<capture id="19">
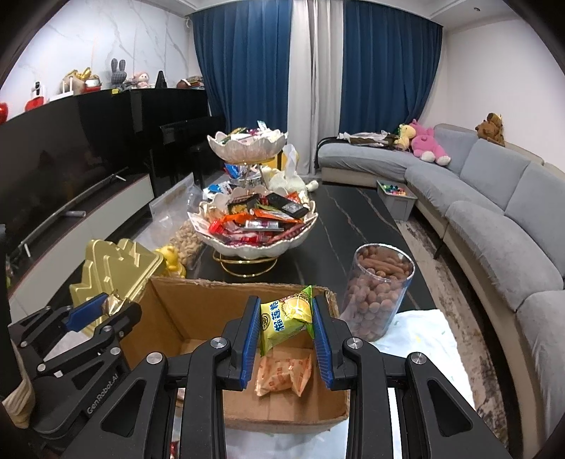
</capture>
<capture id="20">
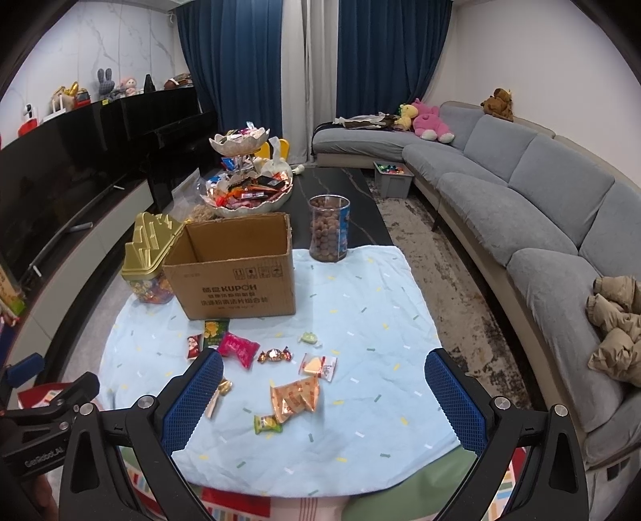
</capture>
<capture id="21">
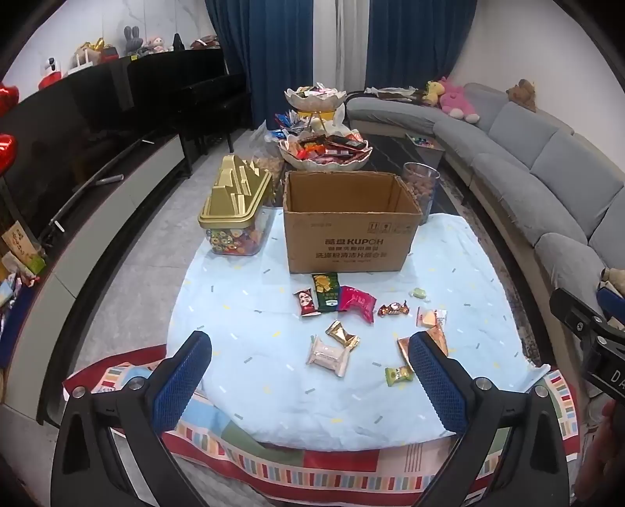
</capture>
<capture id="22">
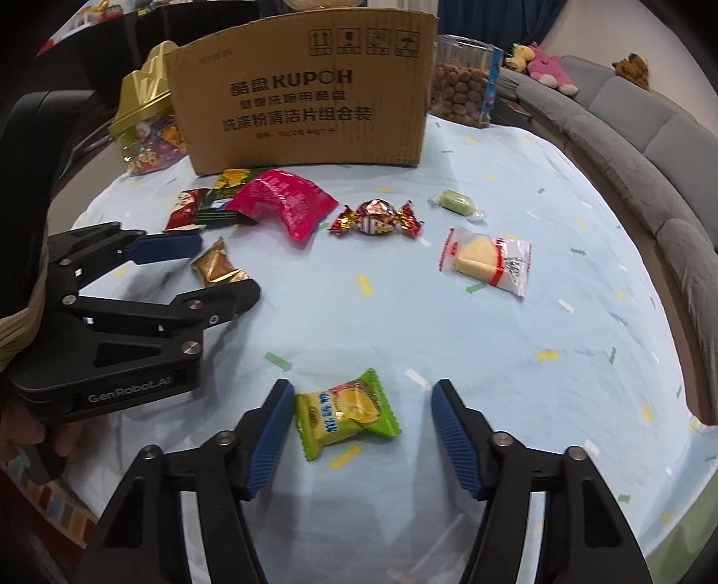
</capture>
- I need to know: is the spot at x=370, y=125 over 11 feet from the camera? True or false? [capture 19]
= false
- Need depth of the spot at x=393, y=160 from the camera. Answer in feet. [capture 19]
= 5.1
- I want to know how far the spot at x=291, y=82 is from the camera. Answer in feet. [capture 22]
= 0.5
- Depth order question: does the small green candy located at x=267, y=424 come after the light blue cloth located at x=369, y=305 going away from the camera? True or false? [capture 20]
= false
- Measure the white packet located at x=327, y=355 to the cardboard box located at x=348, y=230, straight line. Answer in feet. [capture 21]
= 0.7
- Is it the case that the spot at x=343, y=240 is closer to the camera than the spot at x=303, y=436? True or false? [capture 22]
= false
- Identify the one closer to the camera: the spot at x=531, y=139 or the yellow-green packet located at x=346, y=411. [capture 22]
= yellow-green packet located at x=346, y=411
